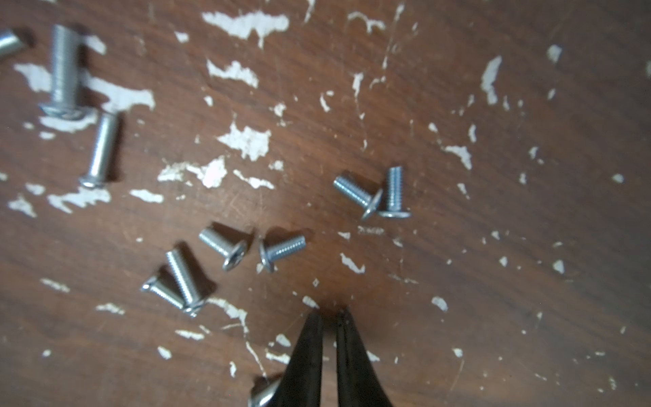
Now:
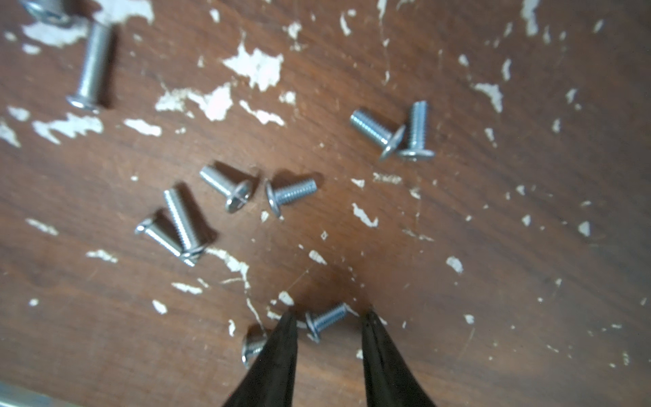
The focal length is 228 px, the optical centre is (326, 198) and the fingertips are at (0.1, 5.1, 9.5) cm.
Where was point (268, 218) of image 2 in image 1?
[263, 269]
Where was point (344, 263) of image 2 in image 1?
[335, 306]
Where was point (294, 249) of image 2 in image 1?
[289, 295]
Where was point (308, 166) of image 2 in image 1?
[298, 222]
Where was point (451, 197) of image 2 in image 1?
[431, 244]
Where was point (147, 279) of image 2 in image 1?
[152, 328]
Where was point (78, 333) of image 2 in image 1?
[88, 379]
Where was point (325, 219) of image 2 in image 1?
[316, 268]
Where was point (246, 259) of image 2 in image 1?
[244, 307]
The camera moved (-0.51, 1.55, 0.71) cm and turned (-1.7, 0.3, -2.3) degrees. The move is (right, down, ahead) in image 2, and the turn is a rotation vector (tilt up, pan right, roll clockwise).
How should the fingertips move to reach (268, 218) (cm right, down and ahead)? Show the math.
Match in image 1: (263, 269)
Lens distortion: small, but non-square pixels can throw off triangulation
Depth by eye ≈ 8.2 cm
Right of the camera = (x − centre x) × depth / focal length = (268 − 326) × 8.2 / 228 = -2.1 cm
Down from the camera = (y − centre y) × depth / focal length = (218 − 198) × 8.2 / 228 = 0.7 cm
Offset = (right, down, depth) − fingertips = (-2.1, 0.7, 8.2) − (0.1, 5.1, 9.5) = (-2.2, -4.4, -1.3) cm
If I closed now, would that point be between the fingertips? no
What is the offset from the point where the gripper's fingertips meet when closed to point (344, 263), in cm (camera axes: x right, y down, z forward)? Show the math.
Match in image 1: (335, 306)
Lens distortion: small, but non-square pixels can throw off triangulation
Depth by eye ≈ 8.8 cm
Right of the camera ≈ 0.7 cm
Down from the camera ≈ 2.3 cm
Offset = (right, down, depth) − fingertips = (0.7, 2.3, 8.8) − (0.1, 5.1, 9.5) = (0.6, -2.8, -0.7) cm
If I closed now, would that point be between the fingertips? no
